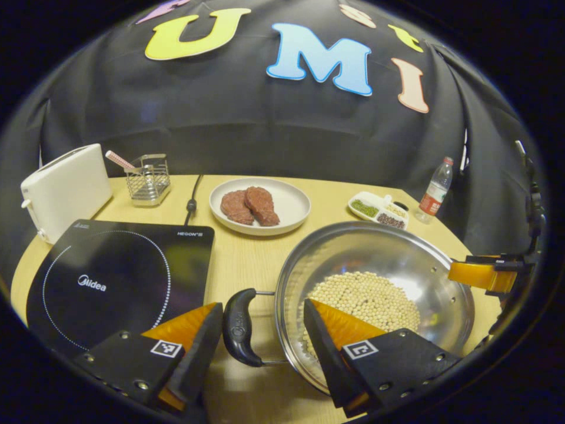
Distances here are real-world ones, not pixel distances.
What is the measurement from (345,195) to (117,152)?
0.761m

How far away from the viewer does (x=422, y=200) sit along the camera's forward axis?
448 millimetres

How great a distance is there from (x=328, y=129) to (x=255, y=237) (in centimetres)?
46.9

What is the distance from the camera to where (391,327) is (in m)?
0.169

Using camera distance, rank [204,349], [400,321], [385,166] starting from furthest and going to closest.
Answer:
[385,166]
[400,321]
[204,349]

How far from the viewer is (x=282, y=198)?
443 millimetres

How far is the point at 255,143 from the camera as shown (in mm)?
547

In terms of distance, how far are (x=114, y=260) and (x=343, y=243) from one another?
0.993 feet

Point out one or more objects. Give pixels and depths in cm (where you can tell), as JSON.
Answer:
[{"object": "toaster", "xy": [65, 188]}, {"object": "pot", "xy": [377, 277], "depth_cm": 25.1}, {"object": "induction cooktop", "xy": [118, 282], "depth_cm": 12.8}]

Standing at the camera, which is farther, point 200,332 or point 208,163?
point 208,163

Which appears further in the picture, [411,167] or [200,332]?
[411,167]

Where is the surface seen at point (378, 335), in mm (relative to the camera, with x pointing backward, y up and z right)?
(-75, -79, 58)

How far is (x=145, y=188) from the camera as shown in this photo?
0.337 metres

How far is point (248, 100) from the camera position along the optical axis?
459mm

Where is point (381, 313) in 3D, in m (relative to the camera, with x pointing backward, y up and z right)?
(-0.191, -0.150, 0.136)

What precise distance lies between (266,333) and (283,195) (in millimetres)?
343

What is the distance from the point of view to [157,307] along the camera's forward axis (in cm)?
12.3

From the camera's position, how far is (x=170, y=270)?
0.165m
